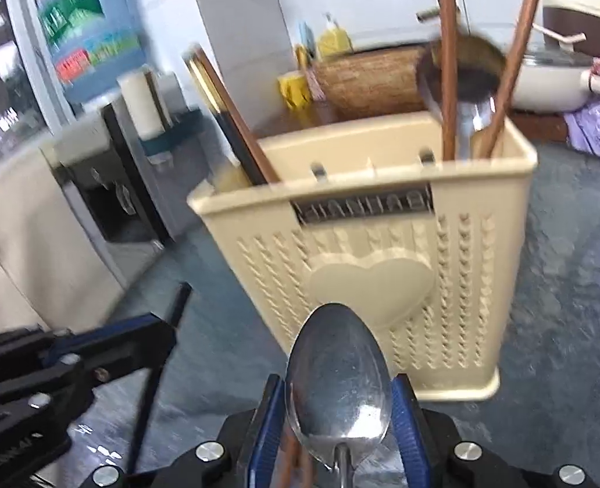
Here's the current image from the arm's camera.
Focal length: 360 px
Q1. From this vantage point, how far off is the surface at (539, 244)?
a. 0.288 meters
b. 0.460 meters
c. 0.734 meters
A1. a.

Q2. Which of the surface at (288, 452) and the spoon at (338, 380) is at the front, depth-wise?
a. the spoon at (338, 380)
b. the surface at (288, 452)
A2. a.

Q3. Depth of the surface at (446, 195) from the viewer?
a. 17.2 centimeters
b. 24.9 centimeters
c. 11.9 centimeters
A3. c.

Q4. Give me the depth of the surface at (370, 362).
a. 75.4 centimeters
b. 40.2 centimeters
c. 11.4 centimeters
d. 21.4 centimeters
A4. c.

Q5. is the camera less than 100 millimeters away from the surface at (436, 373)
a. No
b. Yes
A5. a.

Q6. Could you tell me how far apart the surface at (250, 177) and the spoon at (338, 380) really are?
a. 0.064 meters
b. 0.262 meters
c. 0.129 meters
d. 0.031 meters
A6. c.

